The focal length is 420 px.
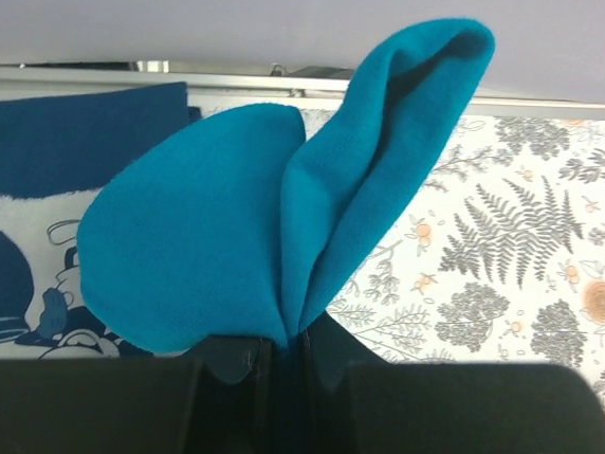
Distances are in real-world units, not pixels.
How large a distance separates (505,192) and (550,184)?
5.2 cm

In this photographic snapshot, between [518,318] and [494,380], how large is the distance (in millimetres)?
392

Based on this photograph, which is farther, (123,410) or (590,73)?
(590,73)

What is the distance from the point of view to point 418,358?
13.68 inches

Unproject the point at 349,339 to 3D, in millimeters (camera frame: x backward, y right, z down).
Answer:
(-90, 10, 24)

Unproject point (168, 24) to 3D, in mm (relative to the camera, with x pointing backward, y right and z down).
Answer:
(-298, -96, -146)

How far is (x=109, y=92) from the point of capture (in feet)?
0.994

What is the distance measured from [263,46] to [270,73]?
0.037m

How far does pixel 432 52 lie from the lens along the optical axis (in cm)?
9.0

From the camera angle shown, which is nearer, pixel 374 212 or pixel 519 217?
pixel 374 212

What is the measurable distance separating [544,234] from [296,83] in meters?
0.268

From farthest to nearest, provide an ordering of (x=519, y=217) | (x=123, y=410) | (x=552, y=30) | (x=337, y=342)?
(x=519, y=217), (x=552, y=30), (x=337, y=342), (x=123, y=410)

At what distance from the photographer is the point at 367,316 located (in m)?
0.343

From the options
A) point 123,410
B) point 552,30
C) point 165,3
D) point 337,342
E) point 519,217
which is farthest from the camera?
point 519,217

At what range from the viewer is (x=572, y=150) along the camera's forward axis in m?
0.413

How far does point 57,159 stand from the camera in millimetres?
286

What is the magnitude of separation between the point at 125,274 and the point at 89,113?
0.246 meters

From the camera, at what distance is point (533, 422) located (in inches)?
1.19

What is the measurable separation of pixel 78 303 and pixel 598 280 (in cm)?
45.0

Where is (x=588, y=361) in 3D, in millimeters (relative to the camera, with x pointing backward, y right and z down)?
(-384, 264, 124)

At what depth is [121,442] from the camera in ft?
0.094

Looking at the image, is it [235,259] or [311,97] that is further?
[311,97]

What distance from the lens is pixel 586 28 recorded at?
327 millimetres
